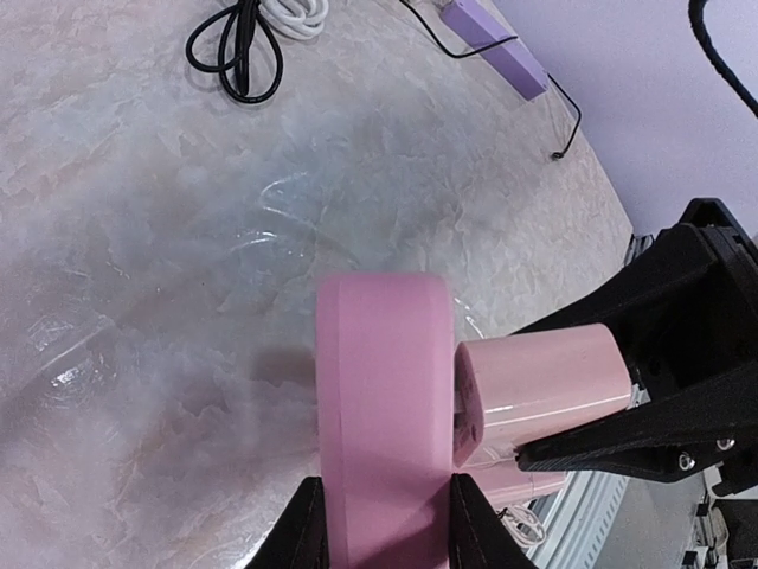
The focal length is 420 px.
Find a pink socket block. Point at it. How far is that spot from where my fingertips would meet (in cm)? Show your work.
Where the fingertips would meet: at (385, 492), depth ≈ 9.4 cm
Pink socket block: at (383, 325), depth ≈ 8.7 cm
Ahead = object depth - fingertip depth = 8.7 - 9.4 = -0.7 cm
Right of the fingertips ≈ -0.1 cm
Down from the fingertips ≈ -4.2 cm
Distance = √(ahead² + right² + down²) = √((-0.7)² + (-0.1)² + (-4.2)²) = 4.3 cm
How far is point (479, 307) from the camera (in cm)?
32.1
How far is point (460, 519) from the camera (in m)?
0.077
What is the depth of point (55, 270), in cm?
16.1
